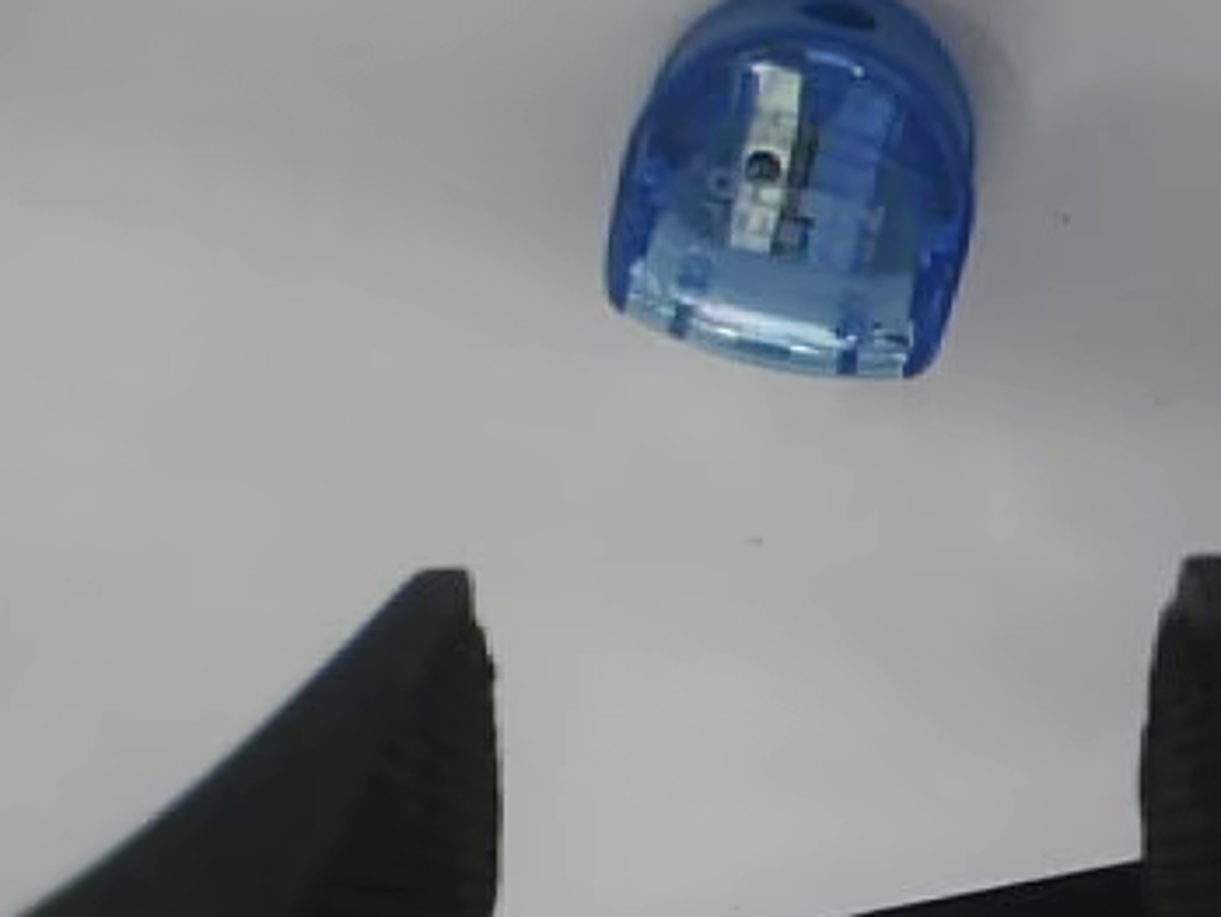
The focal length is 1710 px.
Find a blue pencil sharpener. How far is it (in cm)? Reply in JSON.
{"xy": [792, 229], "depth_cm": 17.0}
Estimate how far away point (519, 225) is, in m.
0.195
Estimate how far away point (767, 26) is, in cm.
16.4
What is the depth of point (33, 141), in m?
0.196
